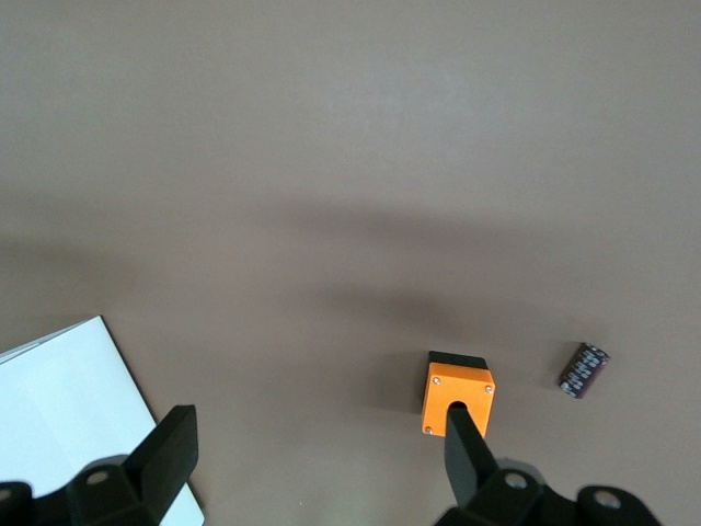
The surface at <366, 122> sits 0.48 metres from the camera.
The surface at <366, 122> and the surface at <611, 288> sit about 0.34 metres from each other.
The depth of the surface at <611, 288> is 0.49 metres.
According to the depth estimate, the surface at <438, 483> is 0.59 metres from the camera.
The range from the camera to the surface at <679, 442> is 0.53 metres.
